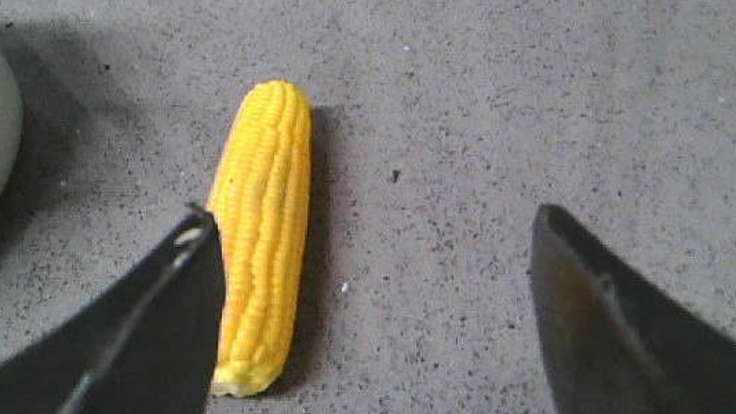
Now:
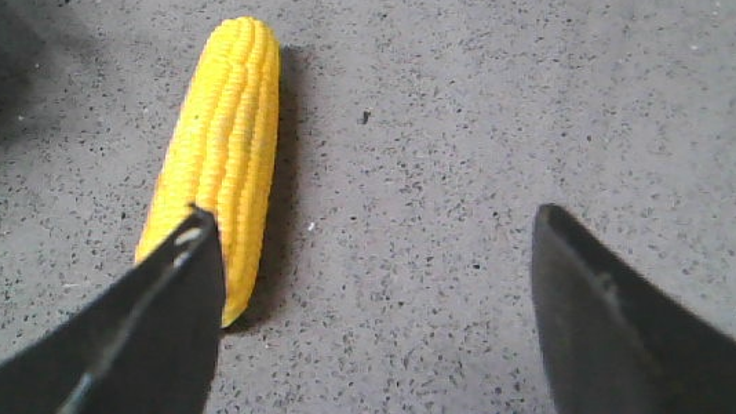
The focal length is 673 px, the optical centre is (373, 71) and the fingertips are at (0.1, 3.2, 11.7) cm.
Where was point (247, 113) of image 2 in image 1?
[280, 176]
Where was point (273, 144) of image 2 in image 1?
[306, 205]
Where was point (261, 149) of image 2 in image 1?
[294, 211]
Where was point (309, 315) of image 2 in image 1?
[344, 378]
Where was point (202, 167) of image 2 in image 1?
[237, 230]
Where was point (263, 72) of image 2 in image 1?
[295, 134]
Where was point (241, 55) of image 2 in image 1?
[273, 119]
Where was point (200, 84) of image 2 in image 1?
[234, 148]
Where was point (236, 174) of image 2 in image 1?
[270, 237]
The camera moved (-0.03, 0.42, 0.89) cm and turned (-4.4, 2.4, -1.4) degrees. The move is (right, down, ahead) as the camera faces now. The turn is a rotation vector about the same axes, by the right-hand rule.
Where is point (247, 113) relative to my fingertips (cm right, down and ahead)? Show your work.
Same point in image 1: (280, 176)
Lens distortion: small
Without the rotation = (280, 176) rotated by (4.4, -2.4, 1.4) degrees = (250, 121)
Shift in y = 121 − 113 = 8 px, too small to triangulate
Estimated depth ≈ 31.1 cm
Right of the camera = (x − centre x) × depth ÷ focal length = (247 − 373) × 31.1 ÷ 673 = -5.8 cm
Down from the camera = (y − centre y) × depth ÷ focal length = (113 − 71) × 31.1 ÷ 673 = 1.9 cm
From the fingertips = (right, down, depth) − fingertips = (-5.8, 1.9, 31.1) − (0.1, 3.2, 11.7) = (-5.9, -1.3, 19.4) cm
Between the fingers? no
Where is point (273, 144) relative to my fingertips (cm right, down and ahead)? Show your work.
Same point in image 1: (306, 205)
Lens distortion: small
Without the rotation = (306, 205) rotated by (4.4, -2.4, 1.4) degrees = (276, 151)
Shift in y = 151 − 144 = 7 px, too small to triangulate
Estimated depth ≈ 32.0 cm
Right of the camera = (x − centre x) × depth ÷ focal length = (273 − 373) × 32.0 ÷ 673 = -4.8 cm
Down from the camera = (y − centre y) × depth ÷ focal length = (144 − 71) × 32.0 ÷ 673 = 3.5 cm
From the fingertips = (right, down, depth) − fingertips = (-4.8, 3.5, 32.0) − (0.1, 3.2, 11.7) = (-4.9, 0.3, 20.3) cm
Between the fingers? no
